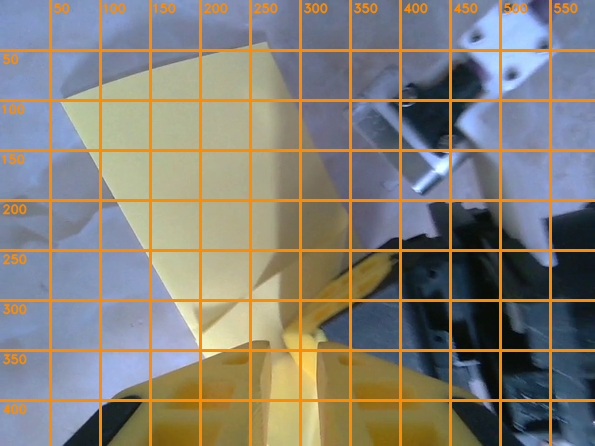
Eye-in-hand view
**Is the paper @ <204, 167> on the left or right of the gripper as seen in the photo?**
Hmm, left.

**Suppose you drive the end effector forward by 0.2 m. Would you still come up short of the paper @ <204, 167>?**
No.

